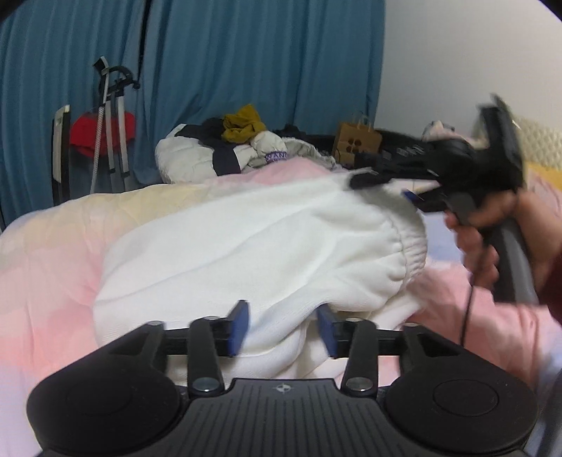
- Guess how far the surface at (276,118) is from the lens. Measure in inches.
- 66.2 inches
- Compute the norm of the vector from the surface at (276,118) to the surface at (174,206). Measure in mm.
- 1400 millimetres
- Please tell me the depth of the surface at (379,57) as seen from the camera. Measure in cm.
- 162.8 centimetres
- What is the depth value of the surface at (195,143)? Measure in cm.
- 128.5 centimetres
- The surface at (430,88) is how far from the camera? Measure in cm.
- 144.4 centimetres
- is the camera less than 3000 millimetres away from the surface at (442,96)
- yep
